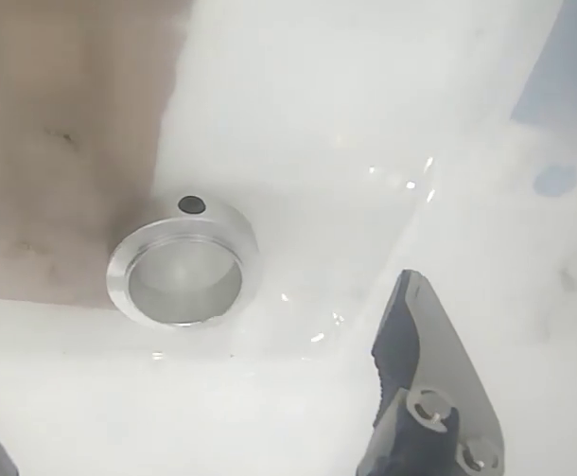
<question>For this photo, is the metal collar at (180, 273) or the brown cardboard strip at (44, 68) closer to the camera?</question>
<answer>brown cardboard strip</answer>
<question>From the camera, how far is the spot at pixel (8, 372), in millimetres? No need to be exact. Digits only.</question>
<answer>170</answer>
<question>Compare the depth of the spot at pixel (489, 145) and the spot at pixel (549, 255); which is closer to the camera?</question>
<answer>spot at pixel (489, 145)</answer>
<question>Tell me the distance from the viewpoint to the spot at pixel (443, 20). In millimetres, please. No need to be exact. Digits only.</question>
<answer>126</answer>
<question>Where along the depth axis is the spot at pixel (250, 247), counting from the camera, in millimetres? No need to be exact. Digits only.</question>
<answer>140</answer>
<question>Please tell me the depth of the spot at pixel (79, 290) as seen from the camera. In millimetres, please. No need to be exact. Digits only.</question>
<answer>152</answer>
